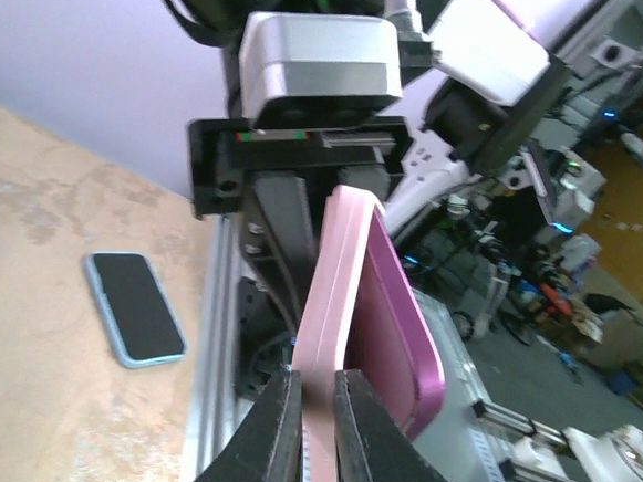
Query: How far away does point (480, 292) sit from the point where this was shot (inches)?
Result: Looks like 75.6 inches.
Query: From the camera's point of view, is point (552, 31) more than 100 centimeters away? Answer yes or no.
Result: No
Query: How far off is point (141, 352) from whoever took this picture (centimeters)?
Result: Estimated at 43.6 centimeters.
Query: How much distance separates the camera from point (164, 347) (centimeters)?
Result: Maybe 45.7 centimeters.
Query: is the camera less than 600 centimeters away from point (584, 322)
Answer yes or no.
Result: Yes
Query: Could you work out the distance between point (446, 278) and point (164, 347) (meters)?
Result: Around 2.726 meters, point to point.
